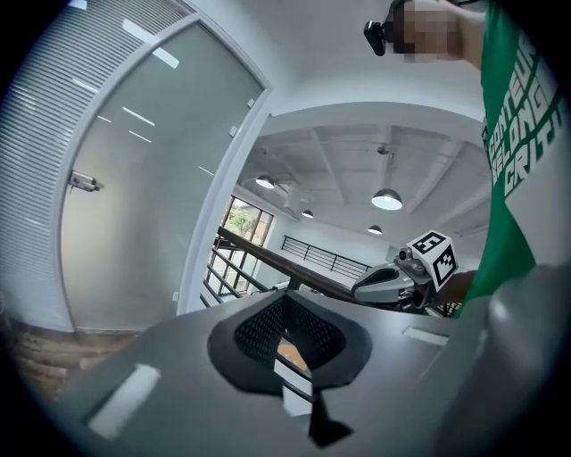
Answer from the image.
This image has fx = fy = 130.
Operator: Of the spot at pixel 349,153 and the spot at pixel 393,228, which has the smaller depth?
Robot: The spot at pixel 349,153.
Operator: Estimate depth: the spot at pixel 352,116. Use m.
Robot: 0.78 m.
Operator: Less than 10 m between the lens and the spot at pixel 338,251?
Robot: Yes.
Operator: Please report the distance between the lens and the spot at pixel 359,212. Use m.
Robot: 5.42 m.
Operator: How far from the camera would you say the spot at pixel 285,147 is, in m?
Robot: 3.35 m.
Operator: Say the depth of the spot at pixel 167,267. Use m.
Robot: 0.74 m.
